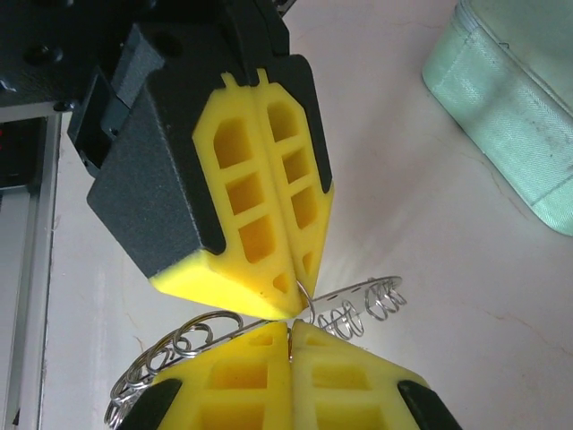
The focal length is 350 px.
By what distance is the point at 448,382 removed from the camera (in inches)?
10.26

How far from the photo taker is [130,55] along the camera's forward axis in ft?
0.241

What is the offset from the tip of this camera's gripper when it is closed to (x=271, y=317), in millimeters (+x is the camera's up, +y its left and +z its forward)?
(6, 5, 0)

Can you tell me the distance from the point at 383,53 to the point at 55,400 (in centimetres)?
46.2

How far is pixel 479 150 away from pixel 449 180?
0.057 meters

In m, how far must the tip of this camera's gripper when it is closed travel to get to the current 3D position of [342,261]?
0.209

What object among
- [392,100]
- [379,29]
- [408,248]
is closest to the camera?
[408,248]

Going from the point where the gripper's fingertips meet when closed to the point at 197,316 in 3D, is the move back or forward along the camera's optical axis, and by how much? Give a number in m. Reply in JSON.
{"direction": "forward", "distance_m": 0.159}

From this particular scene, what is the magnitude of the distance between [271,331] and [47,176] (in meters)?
0.313

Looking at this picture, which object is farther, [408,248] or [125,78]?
[408,248]

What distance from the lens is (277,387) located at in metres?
0.062

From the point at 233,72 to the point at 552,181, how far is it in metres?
0.333

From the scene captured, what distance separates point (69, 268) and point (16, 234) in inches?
2.22

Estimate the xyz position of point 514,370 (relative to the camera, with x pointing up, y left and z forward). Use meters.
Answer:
(-0.120, -0.177, 0.269)

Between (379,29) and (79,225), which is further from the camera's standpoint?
(379,29)

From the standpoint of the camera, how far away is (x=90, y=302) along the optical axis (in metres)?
0.265

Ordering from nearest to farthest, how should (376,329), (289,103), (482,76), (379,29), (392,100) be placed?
(289,103) → (376,329) → (482,76) → (392,100) → (379,29)

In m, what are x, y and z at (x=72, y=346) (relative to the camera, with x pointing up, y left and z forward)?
(-0.094, 0.152, 0.251)

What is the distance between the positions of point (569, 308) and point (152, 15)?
0.369 metres

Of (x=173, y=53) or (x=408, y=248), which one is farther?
(x=408, y=248)

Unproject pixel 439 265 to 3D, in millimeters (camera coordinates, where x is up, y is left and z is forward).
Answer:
(-44, -134, 303)

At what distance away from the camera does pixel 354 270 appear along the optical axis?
0.295 meters

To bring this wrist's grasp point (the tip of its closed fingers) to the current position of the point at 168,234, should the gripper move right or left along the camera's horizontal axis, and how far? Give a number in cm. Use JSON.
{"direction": "left", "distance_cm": 2.8}

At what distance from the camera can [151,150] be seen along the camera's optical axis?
71 millimetres

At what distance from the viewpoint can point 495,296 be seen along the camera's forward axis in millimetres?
294

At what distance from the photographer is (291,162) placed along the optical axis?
98 millimetres

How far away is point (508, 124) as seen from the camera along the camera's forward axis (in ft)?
1.056
